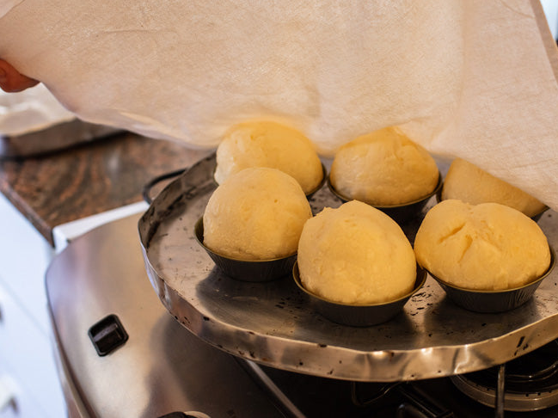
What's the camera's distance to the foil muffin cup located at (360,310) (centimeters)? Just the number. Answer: 65.1
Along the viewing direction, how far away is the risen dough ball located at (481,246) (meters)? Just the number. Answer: 0.661
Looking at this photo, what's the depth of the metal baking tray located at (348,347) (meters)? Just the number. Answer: 0.647
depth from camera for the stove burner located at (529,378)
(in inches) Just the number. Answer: 27.0
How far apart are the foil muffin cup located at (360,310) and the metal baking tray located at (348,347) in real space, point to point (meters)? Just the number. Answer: 0.026
